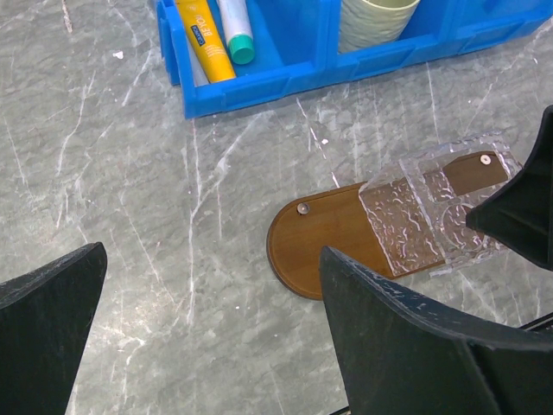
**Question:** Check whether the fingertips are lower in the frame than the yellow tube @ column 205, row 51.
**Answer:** Yes

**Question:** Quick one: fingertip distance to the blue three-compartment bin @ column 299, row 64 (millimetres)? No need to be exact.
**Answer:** 301 mm

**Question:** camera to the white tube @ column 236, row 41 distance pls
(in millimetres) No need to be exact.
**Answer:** 418 mm

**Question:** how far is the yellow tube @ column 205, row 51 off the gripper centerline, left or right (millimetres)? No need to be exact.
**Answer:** Left by 21 mm

